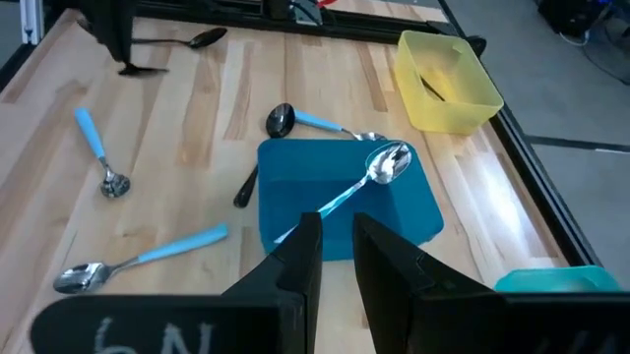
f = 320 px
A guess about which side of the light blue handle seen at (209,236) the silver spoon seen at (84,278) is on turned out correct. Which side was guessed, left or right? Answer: left
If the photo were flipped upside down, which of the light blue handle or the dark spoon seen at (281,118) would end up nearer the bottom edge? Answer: the dark spoon
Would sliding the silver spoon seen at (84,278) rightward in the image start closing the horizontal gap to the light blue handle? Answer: yes
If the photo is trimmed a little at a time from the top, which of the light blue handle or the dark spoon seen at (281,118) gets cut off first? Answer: the dark spoon
